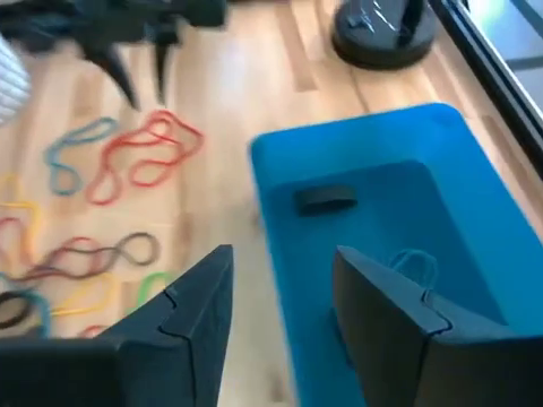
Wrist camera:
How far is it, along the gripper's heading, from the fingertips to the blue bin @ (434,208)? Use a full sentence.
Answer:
Ignoring sideways offset, the blue bin @ (434,208) is ahead of the fingertips along the gripper's pointing direction by 223mm.
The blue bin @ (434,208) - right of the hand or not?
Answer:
yes
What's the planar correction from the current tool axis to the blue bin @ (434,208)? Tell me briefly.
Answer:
It's 158mm right and 71mm down.
